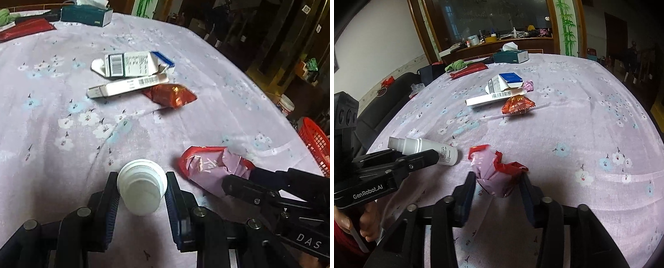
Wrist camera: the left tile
**What's the camera depth reading for the surface at (7, 97)? Give it in cm.**
16.8 centimeters

**How much distance separates the camera from the tissue box at pixel (87, 13)? Give it in cm.**
39.7 centimeters

**Quick one: depth of the pale purple flowered cloth at pixel (11, 116)? Give it in cm.**
15.4 centimeters

**Camera-to-surface at (58, 33) range? Give it in cm.**
33.6 centimeters

